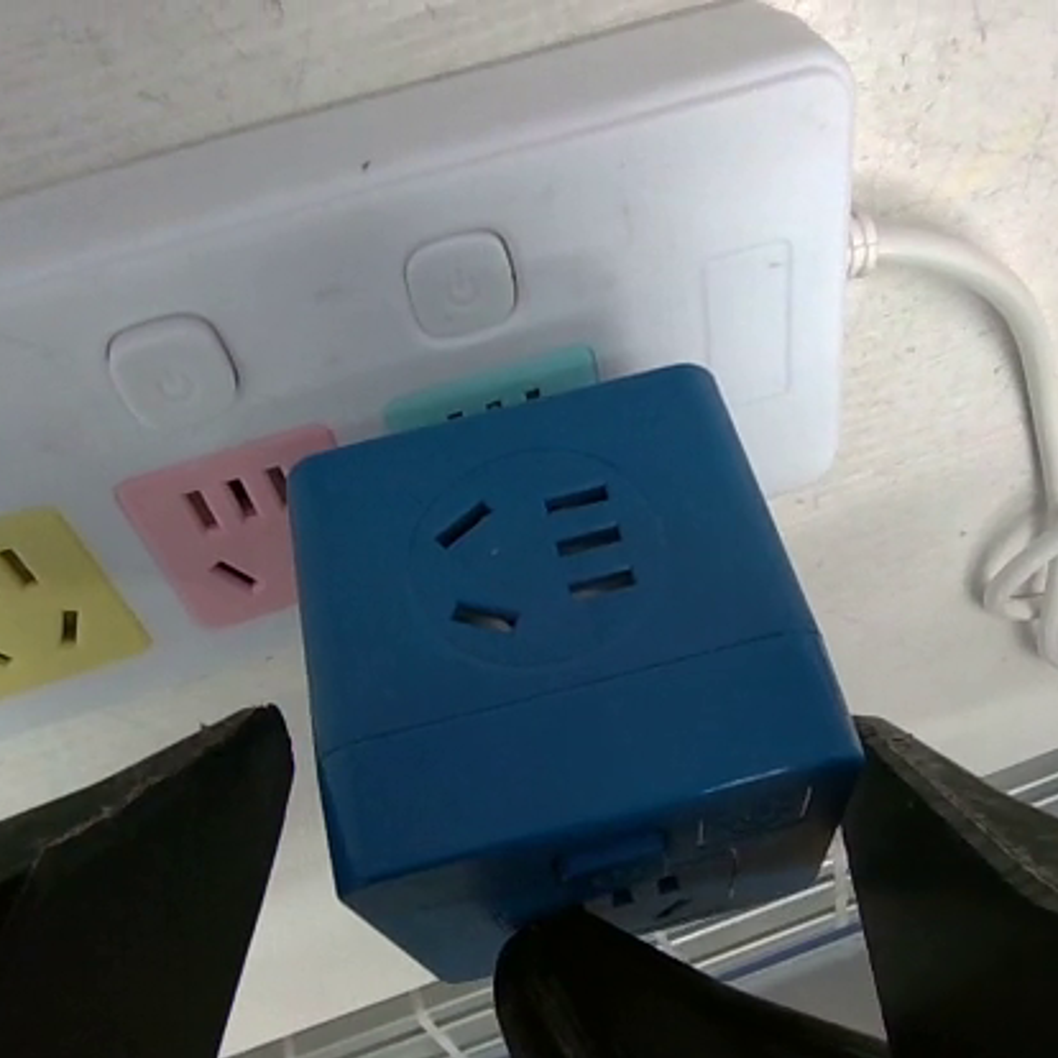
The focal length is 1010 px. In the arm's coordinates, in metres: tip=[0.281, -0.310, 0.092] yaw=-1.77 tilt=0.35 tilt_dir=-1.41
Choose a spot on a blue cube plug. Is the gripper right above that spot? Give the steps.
Blue cube plug: pixel (576, 696)
Going straight down, the gripper lands at: (557, 735)
Gap right in the picture ≈ -0.003 m
Gap up in the picture ≈ 0.030 m
Picture right, in the arm's axes = (cos(yaw), sin(yaw)) = (cos(-1.77), sin(-1.77)) = (-0.198, -0.980)
Picture up, in the arm's axes = (-sin(yaw), cos(yaw)) = (0.980, -0.198)
Move = gap right × picture right + gap up × picture up = -0.003 × (-0.198, -0.980) + 0.030 × (0.980, -0.198) = (0.030, -0.003) m
Target = tip + move = (0.281, -0.310) + (0.030, -0.003) = (0.311, -0.313) m
Distance to move = √(0.030² + (-0.003)²) = 0.030 m
Lined up (within 0.02 m)? 0.030 ≥ 0.02, so no
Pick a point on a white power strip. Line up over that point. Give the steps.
White power strip: pixel (627, 198)
Going straight down, the gripper lands at: (557, 735)
Gap right in the picture ≈ 0.024 m
Gap up in the picture ≈ 0.061 m
Picture right, in the arm's axes = (cos(yaw), sin(yaw)) = (cos(-1.77), sin(-1.77)) = (-0.198, -0.980)
Picture up, in the arm's axes = (-sin(yaw), cos(yaw)) = (0.980, -0.198)
Move = gap right × picture right + gap up × picture up = 0.024 × (-0.198, -0.980) + 0.061 × (0.980, -0.198) = (0.055, -0.036) m
Target = tip + move = (0.281, -0.310) + (0.055, -0.036) = (0.336, -0.346) m
Distance to move = √(0.055² + (-0.036)²) = 0.066 m
Lined up before the move (within 0.02 m)? 0.066 ≥ 0.02, so no
